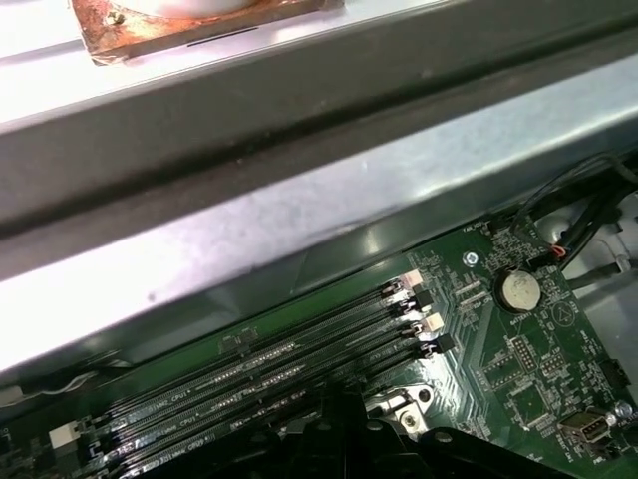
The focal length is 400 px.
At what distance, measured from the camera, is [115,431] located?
15.7 cm

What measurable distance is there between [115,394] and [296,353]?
7.8cm

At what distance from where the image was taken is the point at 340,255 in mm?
138

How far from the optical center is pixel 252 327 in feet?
0.581

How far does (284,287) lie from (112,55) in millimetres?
172

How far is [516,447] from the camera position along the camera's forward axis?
179 mm

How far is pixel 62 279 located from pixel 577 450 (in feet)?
0.744

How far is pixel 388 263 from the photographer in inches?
7.52

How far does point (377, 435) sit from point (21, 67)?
25.5cm

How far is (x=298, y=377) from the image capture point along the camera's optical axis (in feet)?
0.569

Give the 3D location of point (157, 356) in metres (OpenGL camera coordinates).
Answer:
(-0.070, -0.048, -0.170)

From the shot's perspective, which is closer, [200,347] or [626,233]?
[200,347]

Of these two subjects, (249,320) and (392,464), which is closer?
(392,464)

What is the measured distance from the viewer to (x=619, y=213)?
228 millimetres

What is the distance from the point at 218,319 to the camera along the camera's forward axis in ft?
0.545

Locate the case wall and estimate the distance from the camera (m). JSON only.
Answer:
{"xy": [300, 200], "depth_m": 0.036}

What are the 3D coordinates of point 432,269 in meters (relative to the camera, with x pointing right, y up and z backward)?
(0.057, -0.012, -0.196)

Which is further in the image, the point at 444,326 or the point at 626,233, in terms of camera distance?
the point at 626,233
